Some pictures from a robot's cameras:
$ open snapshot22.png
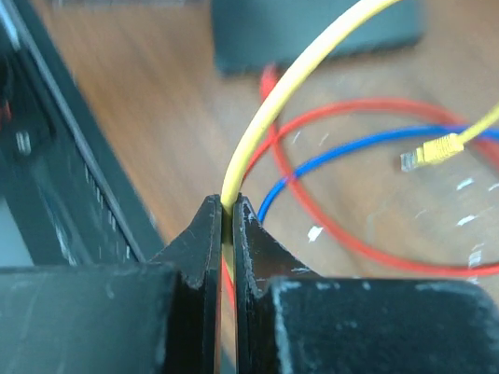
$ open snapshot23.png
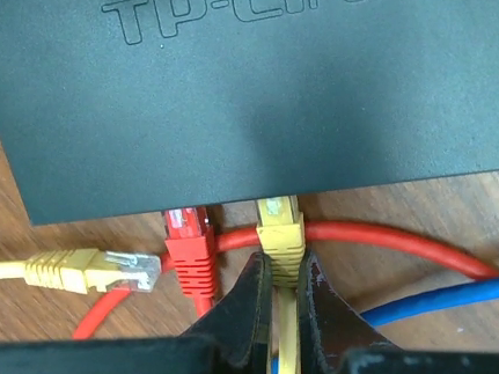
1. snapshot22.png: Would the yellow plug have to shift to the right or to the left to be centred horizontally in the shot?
left
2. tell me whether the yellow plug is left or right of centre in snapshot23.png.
left
